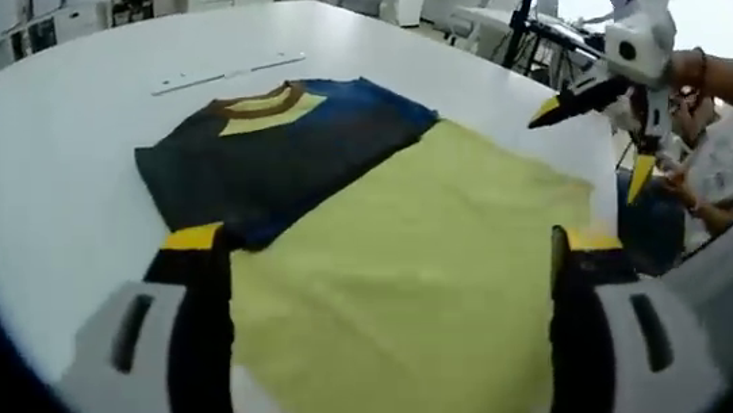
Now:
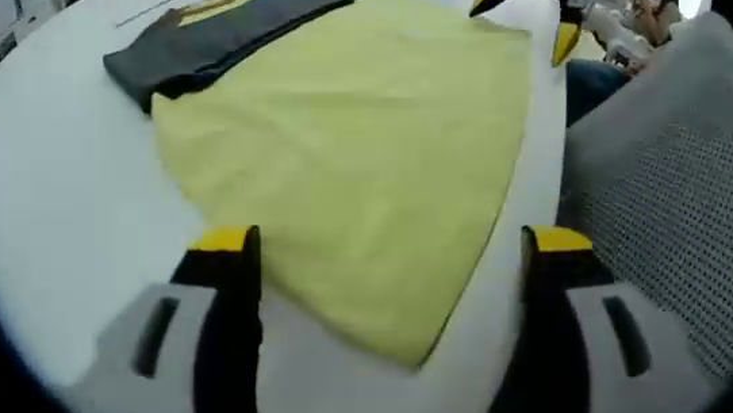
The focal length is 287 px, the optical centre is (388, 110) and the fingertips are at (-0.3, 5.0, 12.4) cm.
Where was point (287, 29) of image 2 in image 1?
[351, 176]
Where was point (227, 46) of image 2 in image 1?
[283, 193]
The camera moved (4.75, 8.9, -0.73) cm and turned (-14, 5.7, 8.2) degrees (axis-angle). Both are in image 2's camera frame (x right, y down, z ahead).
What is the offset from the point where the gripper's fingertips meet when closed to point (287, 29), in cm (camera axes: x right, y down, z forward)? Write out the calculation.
In image 1: (351, 176)
Lens distortion: too large to triangulate
Depth: about 28.0 cm
Right of the camera: about -10.6 cm
Down from the camera: about -8.5 cm
Offset = (right, down, depth) - fingertips = (-10.6, -8.5, 28.0) - (-0.3, 5.0, 12.4) = (-10.3, -13.5, 15.6) cm
Between the fingers? no
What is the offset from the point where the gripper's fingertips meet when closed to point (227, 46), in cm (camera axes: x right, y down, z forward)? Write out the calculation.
In image 1: (283, 193)
Lens distortion: too large to triangulate
Depth: about 23.7 cm
Right of the camera: about -15.2 cm
Down from the camera: about -6.0 cm
Offset = (right, down, depth) - fingertips = (-15.2, -6.0, 23.7) - (-0.3, 5.0, 12.4) = (-14.9, -11.0, 11.3) cm
Between the fingers? no
